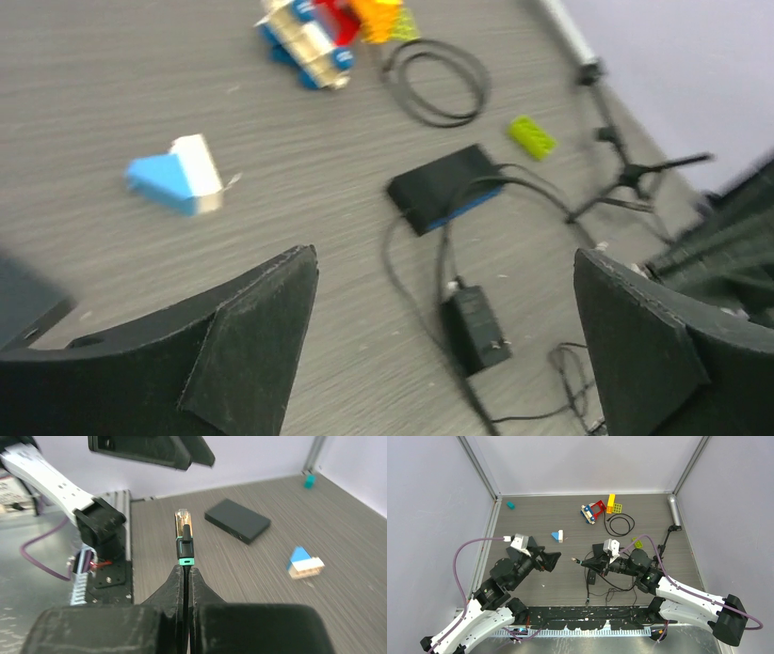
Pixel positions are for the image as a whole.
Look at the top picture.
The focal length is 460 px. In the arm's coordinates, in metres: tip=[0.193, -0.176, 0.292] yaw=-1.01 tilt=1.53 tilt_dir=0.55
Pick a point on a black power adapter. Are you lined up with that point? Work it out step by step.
Black power adapter: at (474, 327)
Going straight down, the gripper lands at: (304, 429)
Offset right in the picture ≈ 0.128 m
Offset up in the picture ≈ 0.087 m
Picture right, in the arm's axes = (cos(yaw), sin(yaw)) = (cos(-1.01), sin(-1.01)) = (0.532, -0.847)
Picture up, in the arm's axes = (-sin(yaw), cos(yaw)) = (0.847, 0.532)
Move = offset right × picture right + offset up × picture up = 0.128 × (0.532, -0.847) + 0.087 × (0.847, 0.532) = (0.142, -0.062) m
Target = tip + move = (0.193, -0.176) + (0.142, -0.062) = (0.335, -0.238) m
Length of the move = √(0.142² + (-0.062)²) = 0.155 m
Lined up (within 0.02 m)? 0.155 ≥ 0.02, so no
